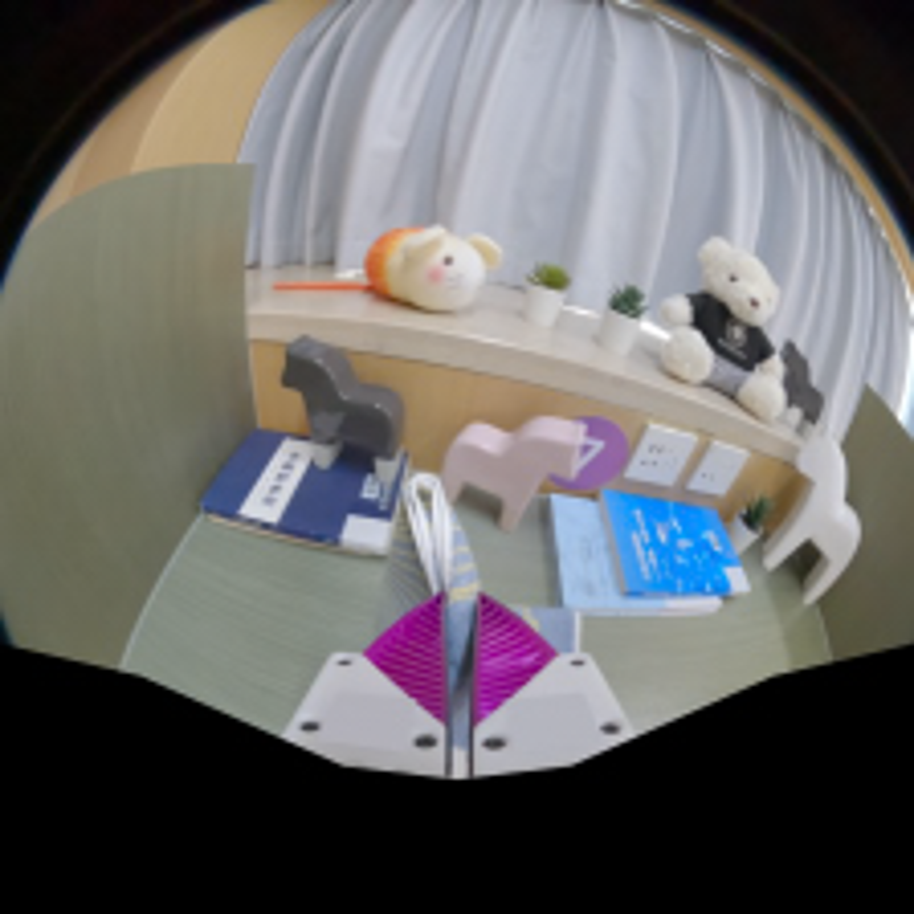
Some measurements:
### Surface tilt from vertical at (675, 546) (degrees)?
88

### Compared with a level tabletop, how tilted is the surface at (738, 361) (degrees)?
87

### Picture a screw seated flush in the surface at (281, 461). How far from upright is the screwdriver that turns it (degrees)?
1

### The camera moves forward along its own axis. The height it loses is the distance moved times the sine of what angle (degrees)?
37

